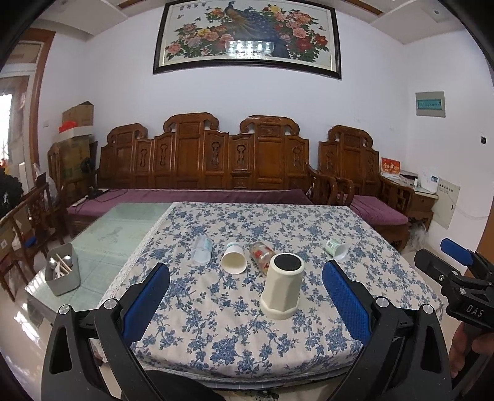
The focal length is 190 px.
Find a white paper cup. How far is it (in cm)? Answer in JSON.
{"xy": [234, 261], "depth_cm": 49.9}
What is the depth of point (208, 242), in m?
0.563
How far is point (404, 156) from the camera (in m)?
1.550
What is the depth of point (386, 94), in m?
1.346
